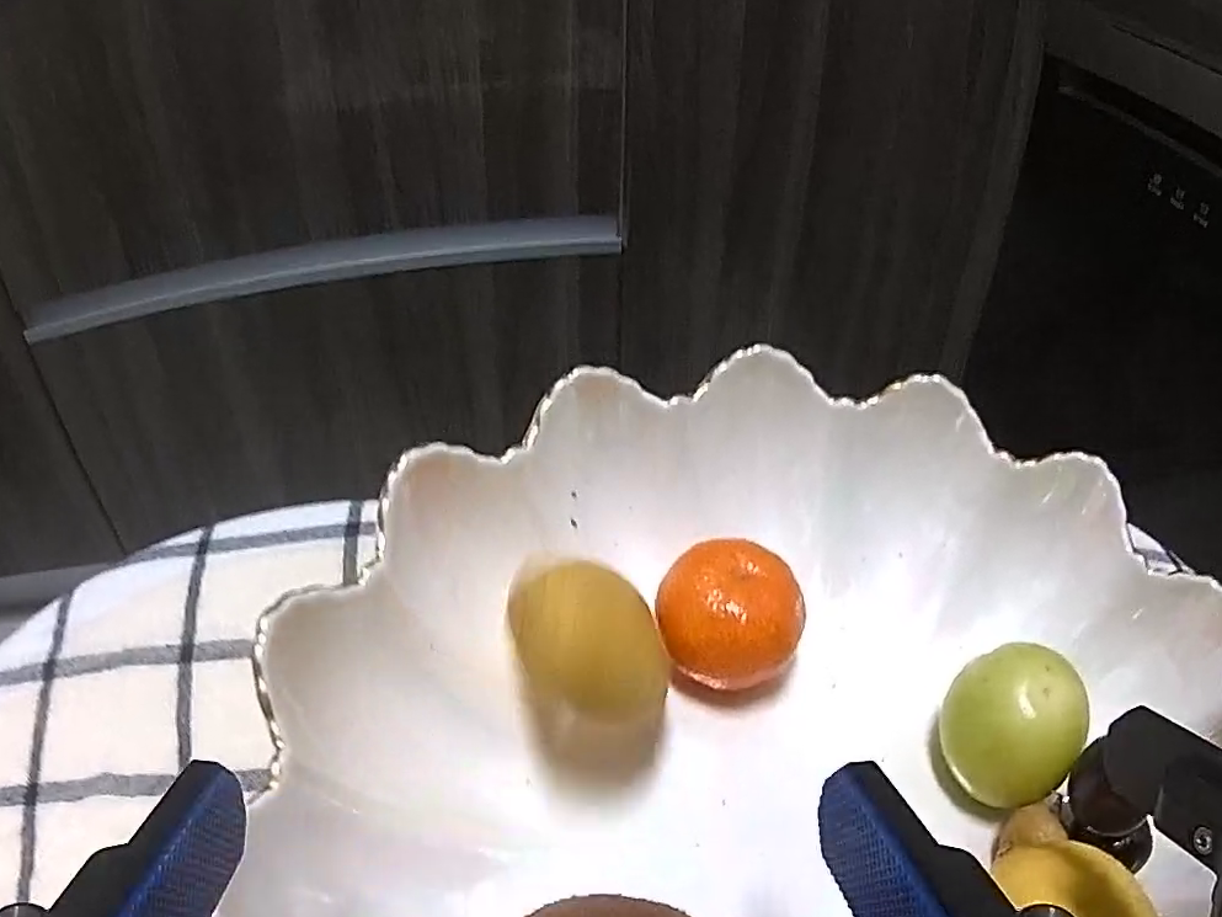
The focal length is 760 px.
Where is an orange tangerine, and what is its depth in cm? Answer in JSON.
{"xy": [730, 614], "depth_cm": 21.0}
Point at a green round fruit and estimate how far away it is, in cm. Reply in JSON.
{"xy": [1013, 724], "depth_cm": 17.3}
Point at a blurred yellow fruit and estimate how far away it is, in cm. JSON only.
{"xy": [586, 654], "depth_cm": 17.9}
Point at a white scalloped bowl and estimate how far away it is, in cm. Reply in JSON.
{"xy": [786, 451], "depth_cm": 25.0}
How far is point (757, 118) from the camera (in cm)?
56.6
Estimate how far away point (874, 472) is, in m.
0.246
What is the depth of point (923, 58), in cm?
51.7
